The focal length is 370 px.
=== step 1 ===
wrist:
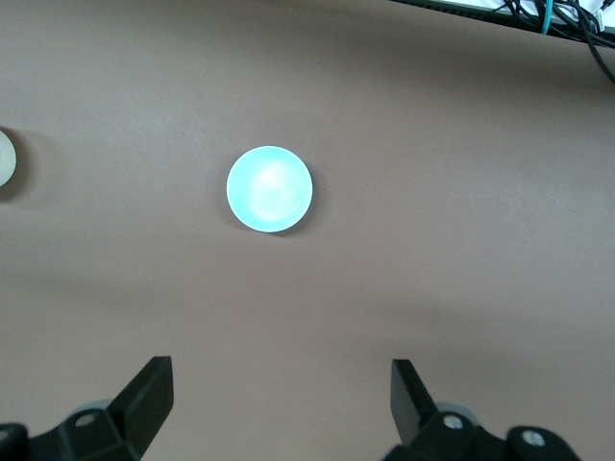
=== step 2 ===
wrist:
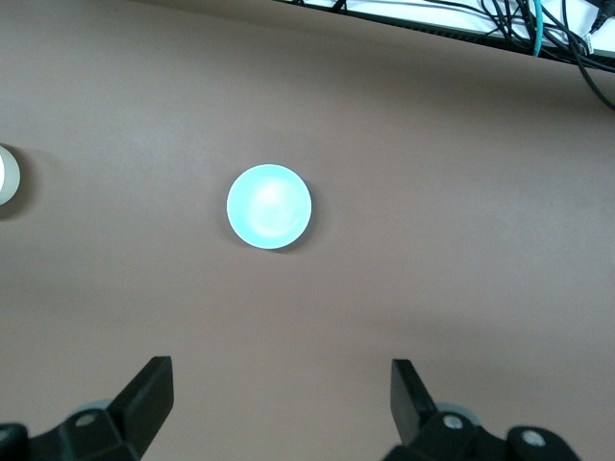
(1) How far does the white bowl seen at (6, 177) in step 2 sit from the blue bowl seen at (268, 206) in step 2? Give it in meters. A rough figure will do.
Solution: 0.38m
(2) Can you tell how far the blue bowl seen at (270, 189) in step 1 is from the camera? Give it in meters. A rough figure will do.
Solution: 0.56m
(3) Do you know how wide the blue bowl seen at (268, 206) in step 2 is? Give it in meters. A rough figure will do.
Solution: 0.12m
